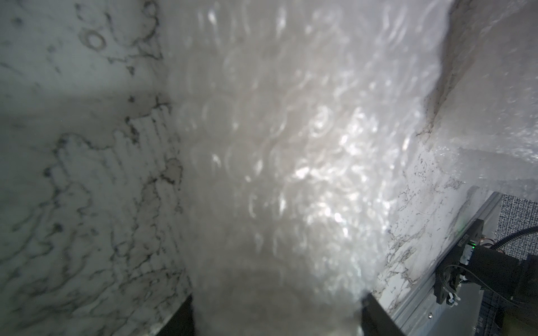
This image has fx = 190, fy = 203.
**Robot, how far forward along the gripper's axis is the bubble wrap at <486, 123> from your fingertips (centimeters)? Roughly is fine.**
10 centimeters

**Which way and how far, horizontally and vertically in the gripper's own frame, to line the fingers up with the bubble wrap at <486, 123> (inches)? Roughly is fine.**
right 7 inches; up 2 inches

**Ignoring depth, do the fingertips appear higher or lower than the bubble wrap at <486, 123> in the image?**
lower

